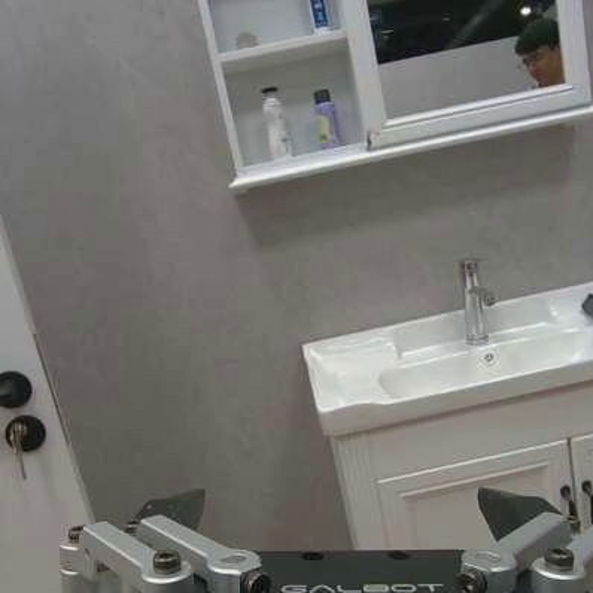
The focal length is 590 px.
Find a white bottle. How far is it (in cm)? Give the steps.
Position in the image: (282, 148)
Endpoints: (270, 86), (282, 157)
Apparent size = √((282 − 270)² + (157 − 86)²) = 72 px
True size ≈ 15.7 cm
Depth = focal length × true size / apparent size = 590 × 15.7 / 72 = 128.7 cm
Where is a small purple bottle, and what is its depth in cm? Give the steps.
Position in the image: (325, 108)
Endpoints: (321, 89), (331, 148)
Apparent size = √((331 − 321)² + (148 − 89)²) = 60 px
True size ≈ 12.5 cm
Depth = focal length × true size / apparent size = 590 × 12.5 / 60 = 122.9 cm
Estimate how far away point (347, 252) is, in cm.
135.0
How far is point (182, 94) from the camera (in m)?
1.26
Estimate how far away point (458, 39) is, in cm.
120.0
